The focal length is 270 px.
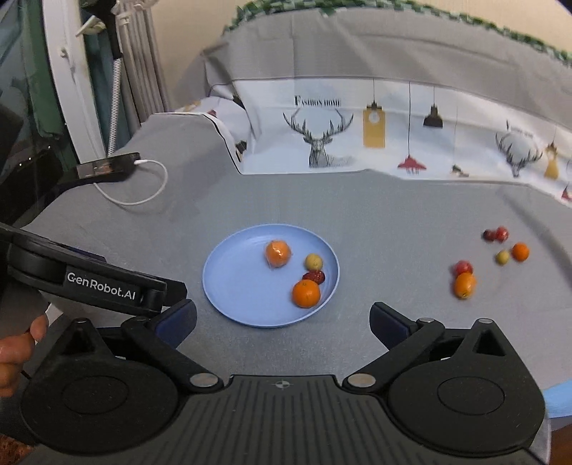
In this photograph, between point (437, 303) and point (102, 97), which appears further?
point (102, 97)

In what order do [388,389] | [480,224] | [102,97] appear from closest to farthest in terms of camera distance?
[388,389] < [480,224] < [102,97]

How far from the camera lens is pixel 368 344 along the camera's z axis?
0.977 ft

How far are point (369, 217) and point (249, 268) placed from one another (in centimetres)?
24.4

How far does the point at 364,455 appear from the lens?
0.112 ft

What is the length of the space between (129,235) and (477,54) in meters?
0.886

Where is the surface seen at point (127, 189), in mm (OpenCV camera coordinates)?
(-241, -77, 357)

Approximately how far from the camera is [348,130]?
661mm

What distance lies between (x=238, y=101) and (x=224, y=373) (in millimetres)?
664

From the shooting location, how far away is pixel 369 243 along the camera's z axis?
43.4 cm

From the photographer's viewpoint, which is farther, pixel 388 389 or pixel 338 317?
pixel 338 317

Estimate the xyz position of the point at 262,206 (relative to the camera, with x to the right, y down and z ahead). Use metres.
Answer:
(-0.044, -0.067, 0.537)

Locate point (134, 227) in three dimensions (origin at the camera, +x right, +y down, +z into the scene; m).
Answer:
(-0.217, -0.017, 0.346)

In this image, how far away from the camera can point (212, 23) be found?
0.711m

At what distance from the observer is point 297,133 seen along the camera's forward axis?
2.230ft

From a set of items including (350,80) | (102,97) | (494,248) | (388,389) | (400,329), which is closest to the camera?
(388,389)

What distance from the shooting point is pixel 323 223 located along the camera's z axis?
484mm

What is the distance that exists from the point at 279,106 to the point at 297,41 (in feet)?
0.658

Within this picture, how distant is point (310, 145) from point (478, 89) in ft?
1.663

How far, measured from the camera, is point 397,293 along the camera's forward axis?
13.81 inches

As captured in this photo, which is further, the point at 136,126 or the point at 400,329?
the point at 136,126

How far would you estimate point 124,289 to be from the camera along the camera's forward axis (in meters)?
0.122

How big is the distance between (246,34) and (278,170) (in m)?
0.429
